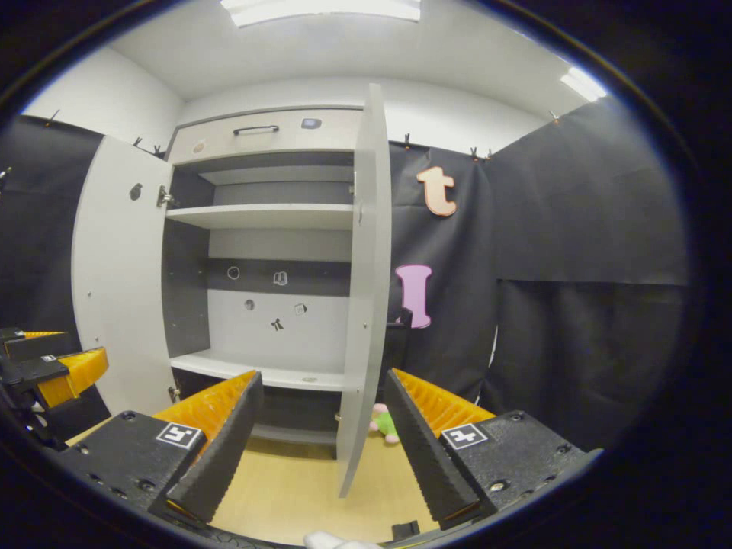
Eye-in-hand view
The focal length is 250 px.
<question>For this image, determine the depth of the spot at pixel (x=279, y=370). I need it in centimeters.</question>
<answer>Looks like 45.9 cm.</answer>
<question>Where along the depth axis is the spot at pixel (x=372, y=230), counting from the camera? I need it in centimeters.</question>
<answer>Its depth is about 18.2 cm.</answer>
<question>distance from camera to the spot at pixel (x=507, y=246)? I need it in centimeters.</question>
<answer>The camera is 60.5 cm from the spot at pixel (x=507, y=246).</answer>
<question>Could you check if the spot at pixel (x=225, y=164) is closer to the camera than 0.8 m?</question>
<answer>yes</answer>
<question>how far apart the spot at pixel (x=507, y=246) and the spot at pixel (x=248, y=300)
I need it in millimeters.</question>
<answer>Around 722 mm.</answer>
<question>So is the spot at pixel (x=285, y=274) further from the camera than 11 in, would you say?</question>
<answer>yes</answer>
